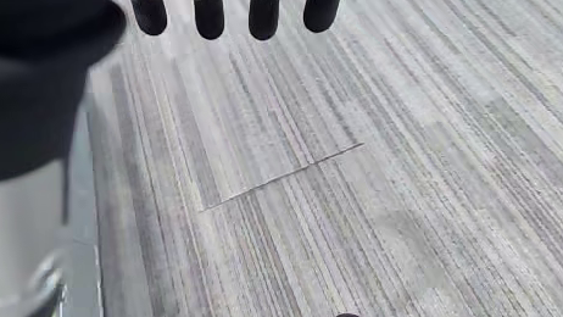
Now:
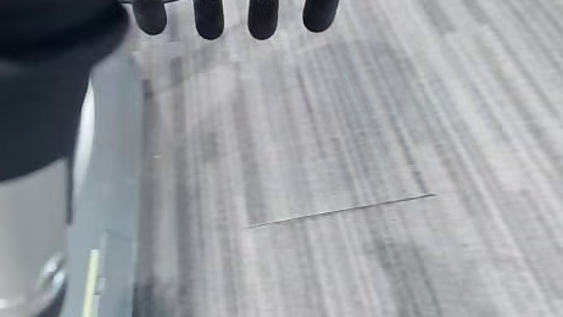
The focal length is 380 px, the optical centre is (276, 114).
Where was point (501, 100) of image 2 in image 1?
on the gripper
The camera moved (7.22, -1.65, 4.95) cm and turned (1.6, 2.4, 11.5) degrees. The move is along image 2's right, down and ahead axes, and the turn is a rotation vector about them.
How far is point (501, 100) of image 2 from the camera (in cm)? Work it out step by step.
Same point in image 1: it moves with the camera, so can't triangulate
Depth ≈ 6.6 cm
